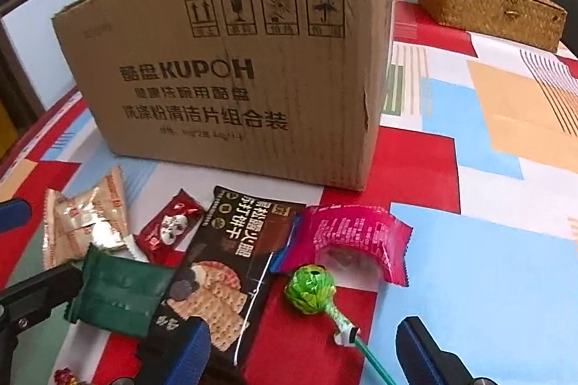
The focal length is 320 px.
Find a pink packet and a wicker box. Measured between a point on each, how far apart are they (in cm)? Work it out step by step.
Pink packet: at (367, 230), depth: about 16.1 cm
Wicker box: at (466, 0), depth: about 36.2 cm
Gap in the image plane: about 42.6 cm
Depth gap = 36.2 - 16.1 = 20.1 cm
Total distance = sqrt(gap in the image plane^2 + depth gap^2) = sqrt(42.6^2 + 20.1^2) = 47.1 cm
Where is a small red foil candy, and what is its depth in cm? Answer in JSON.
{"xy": [180, 215], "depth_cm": 19.6}
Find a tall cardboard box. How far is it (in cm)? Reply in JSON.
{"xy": [250, 59], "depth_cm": 14.9}
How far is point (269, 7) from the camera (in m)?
0.121
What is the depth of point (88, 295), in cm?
15.9
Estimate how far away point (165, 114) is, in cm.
20.0
